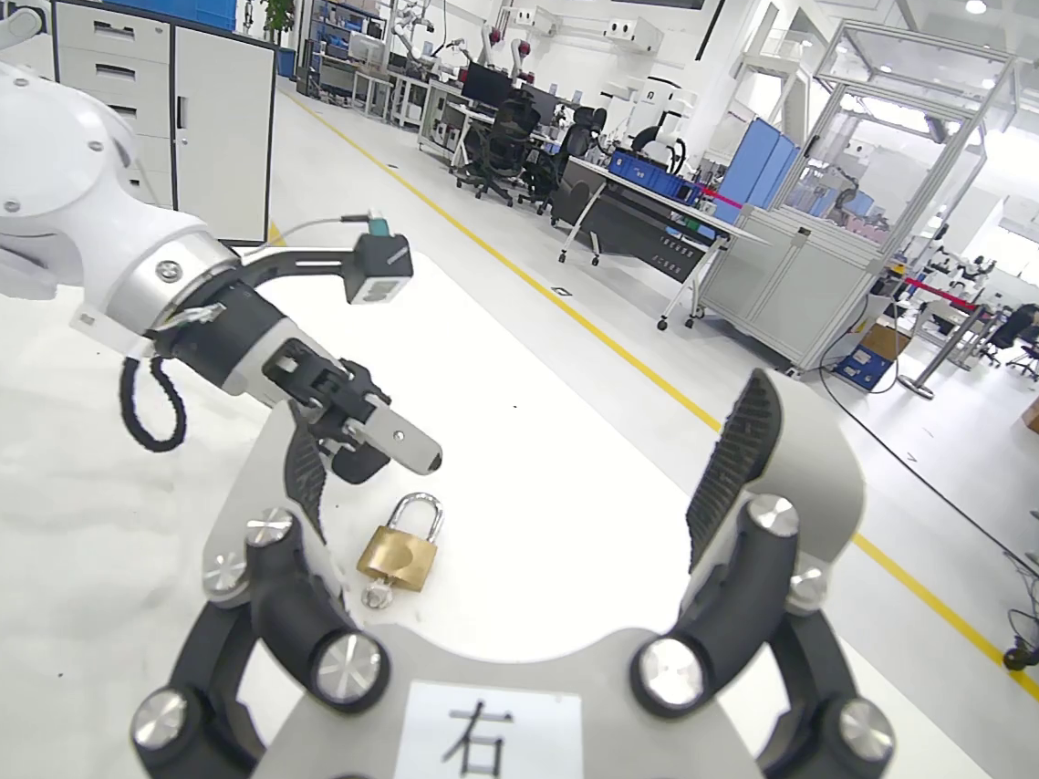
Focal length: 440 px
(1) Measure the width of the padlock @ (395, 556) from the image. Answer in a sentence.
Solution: The padlock @ (395, 556) has a width of 4.3cm.
